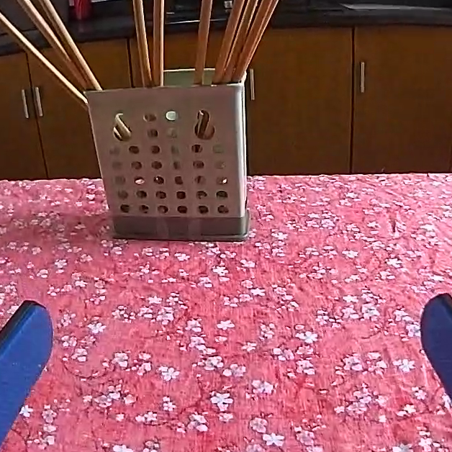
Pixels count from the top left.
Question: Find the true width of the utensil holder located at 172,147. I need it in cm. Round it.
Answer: 13

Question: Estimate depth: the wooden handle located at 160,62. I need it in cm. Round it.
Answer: 33

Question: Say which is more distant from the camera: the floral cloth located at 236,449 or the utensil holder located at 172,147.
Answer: utensil holder

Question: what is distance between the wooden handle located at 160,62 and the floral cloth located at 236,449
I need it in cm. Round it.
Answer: 27

